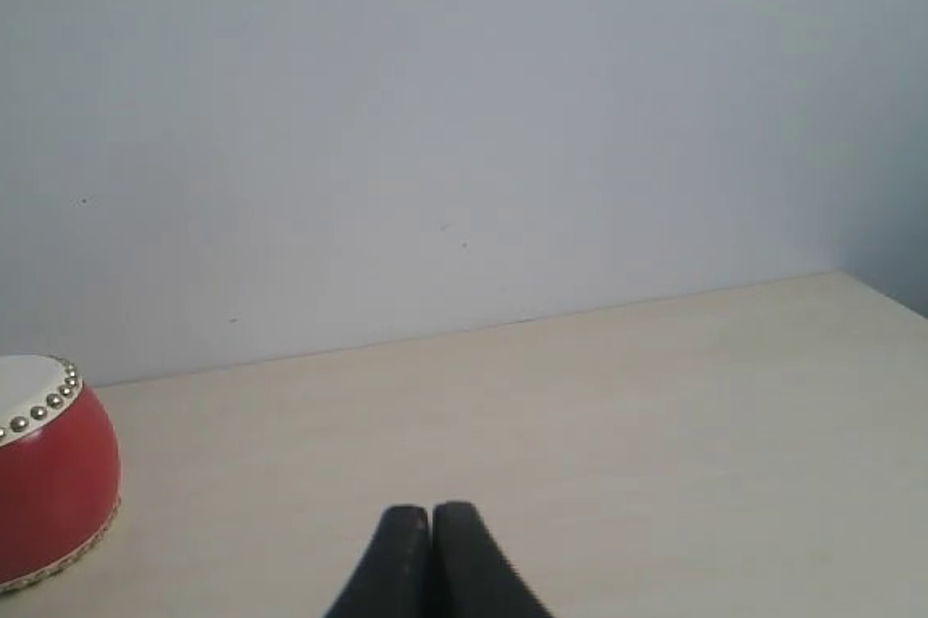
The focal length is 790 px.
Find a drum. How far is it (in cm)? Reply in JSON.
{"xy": [5, 471], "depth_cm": 42.8}
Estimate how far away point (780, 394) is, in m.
0.552
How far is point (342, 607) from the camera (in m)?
0.087
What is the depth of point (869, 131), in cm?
65.9
